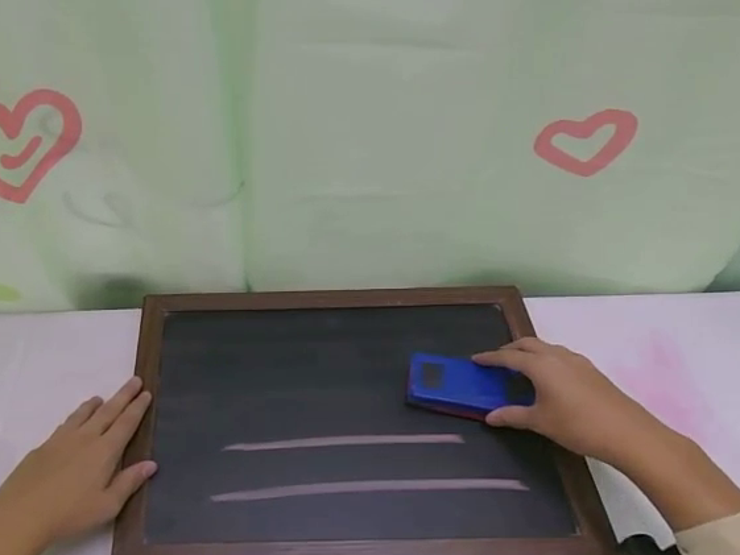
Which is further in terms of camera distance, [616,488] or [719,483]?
[616,488]

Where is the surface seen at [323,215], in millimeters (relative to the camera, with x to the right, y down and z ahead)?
(-46, -67, 626)

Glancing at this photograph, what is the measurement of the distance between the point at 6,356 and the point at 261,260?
28.4 centimetres

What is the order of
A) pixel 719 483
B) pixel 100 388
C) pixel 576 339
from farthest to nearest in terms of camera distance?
1. pixel 576 339
2. pixel 100 388
3. pixel 719 483

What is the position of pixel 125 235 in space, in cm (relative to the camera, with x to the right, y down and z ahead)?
(-25.4, -4.8, 63.8)

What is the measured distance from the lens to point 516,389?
611mm

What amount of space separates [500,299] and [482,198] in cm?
12.6

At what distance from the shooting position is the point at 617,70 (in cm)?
55.2

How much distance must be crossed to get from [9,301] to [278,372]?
310 mm

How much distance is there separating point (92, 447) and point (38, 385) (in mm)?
142

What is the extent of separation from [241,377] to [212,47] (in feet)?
1.099

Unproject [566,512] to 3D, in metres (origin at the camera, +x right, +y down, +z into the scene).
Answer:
(0.154, 0.211, 0.573)

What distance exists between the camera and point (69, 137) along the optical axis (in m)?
0.537

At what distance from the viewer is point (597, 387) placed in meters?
0.544

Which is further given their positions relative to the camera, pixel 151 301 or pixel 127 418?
pixel 151 301

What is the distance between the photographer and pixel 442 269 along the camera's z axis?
0.721 m

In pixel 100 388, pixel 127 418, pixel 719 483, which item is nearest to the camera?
pixel 719 483

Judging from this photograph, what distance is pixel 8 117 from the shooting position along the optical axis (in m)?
0.477

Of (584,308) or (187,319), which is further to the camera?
(584,308)

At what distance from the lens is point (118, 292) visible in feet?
2.364

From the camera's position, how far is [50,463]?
18.74 inches

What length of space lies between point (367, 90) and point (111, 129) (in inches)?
8.72

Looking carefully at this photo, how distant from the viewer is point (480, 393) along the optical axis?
0.610m
